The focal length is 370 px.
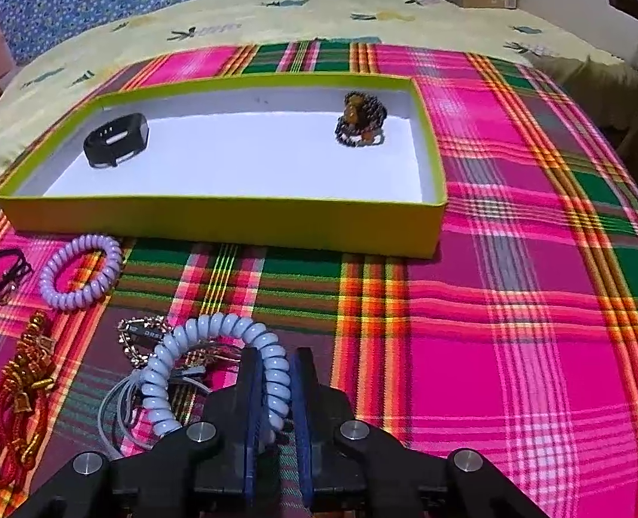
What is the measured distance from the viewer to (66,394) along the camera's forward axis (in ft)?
0.411

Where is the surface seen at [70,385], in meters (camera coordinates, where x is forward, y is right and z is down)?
(0.128, -0.108, 0.056)

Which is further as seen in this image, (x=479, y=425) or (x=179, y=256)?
(x=179, y=256)

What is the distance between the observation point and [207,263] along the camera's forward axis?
0.573 feet

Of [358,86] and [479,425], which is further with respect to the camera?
[358,86]

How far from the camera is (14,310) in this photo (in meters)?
0.154

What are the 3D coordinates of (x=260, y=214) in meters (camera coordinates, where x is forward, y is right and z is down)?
(0.161, -0.026, -0.020)

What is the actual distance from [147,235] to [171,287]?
3.8 centimetres

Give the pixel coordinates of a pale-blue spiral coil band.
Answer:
(213, 332)

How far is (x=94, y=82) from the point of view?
0.612 metres

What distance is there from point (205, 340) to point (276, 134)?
172 millimetres

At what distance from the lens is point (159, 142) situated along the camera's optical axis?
9.96 inches

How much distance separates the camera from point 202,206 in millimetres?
162

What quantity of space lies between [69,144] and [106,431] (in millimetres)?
246

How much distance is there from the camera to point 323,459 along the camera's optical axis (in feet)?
0.229

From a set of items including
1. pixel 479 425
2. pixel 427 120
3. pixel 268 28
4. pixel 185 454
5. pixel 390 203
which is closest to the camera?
pixel 185 454

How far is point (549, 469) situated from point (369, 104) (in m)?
0.231

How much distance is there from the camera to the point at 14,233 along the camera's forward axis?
19.8 centimetres
